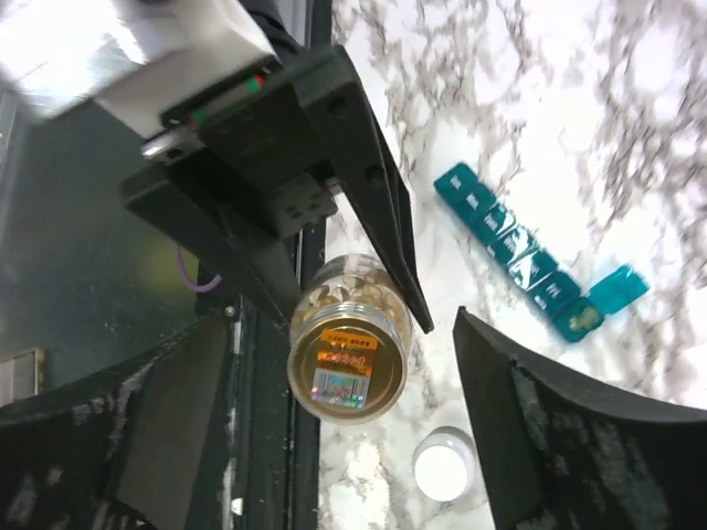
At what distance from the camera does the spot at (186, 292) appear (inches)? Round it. Roughly 20 in from the viewpoint.
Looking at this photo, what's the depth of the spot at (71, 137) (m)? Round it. Depth: 0.65 m.
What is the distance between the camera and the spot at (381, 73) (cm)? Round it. 52 cm from the camera.
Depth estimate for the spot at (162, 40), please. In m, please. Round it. Estimated at 0.11 m.
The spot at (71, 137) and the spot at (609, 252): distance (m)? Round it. They're about 0.73 m apart.
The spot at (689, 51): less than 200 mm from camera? no
